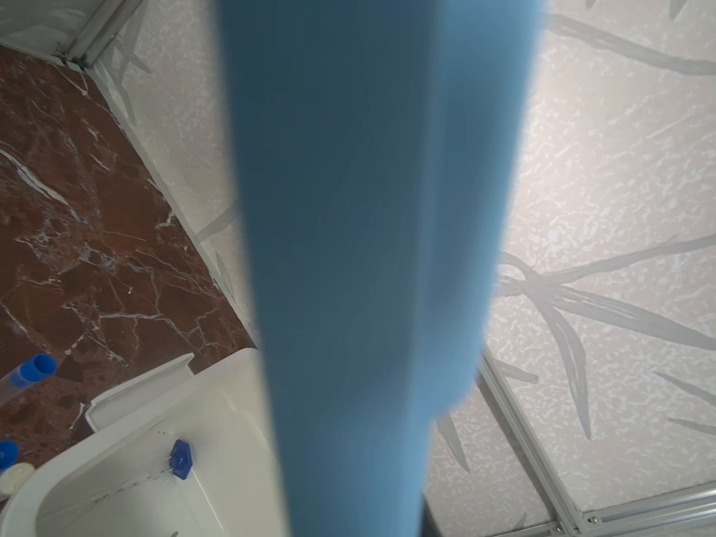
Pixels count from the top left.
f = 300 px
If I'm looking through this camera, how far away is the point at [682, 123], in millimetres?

407

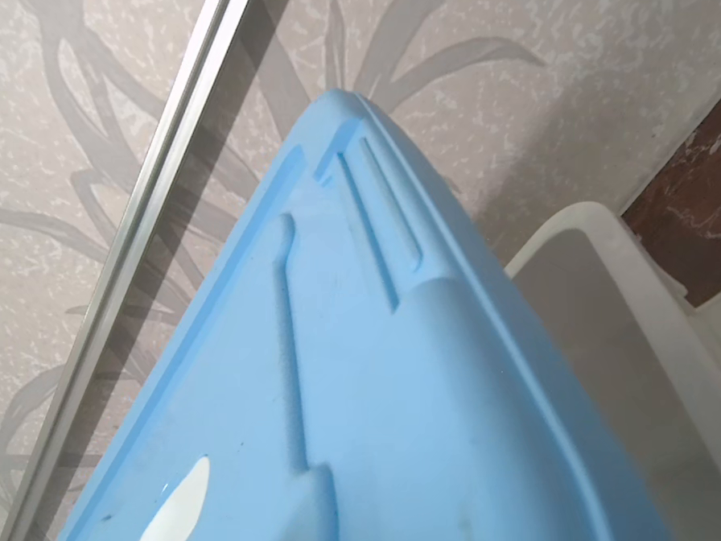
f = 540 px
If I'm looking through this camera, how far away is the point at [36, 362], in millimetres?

630

